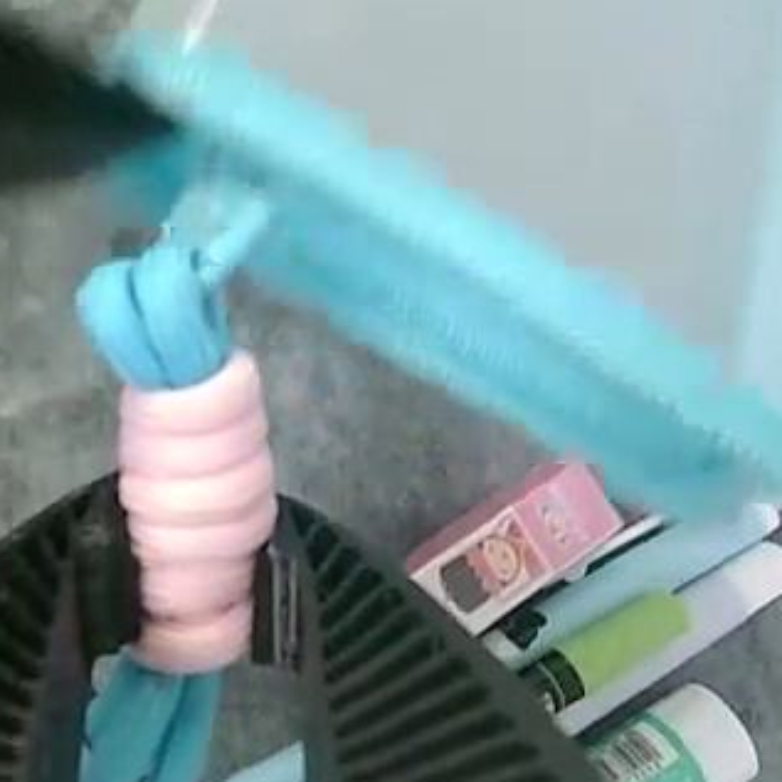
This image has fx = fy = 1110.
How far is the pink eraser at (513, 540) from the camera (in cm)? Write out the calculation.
Actual size ≈ 1.9 cm
Endpoints: (485, 498), (544, 587)
Size in pixels = sqrt((544 - 485)^2 + (587 - 498)^2) = 107 px
Depth = focal length * actual size / size in pixels = 1110 * 1.9 / 107 = 19.7 cm
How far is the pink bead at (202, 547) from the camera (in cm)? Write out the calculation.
Actual size ≈ 3.2 cm
Endpoints: (187, 391), (215, 666)
Size in pixels = sqrt((215 - 187)^2 + (666 - 391)^2) = 276 px
Depth = focal length * actual size / size in pixels = 1110 * 3.2 / 276 = 12.9 cm
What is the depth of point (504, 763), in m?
0.09
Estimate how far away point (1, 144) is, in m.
0.12
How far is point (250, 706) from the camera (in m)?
0.20
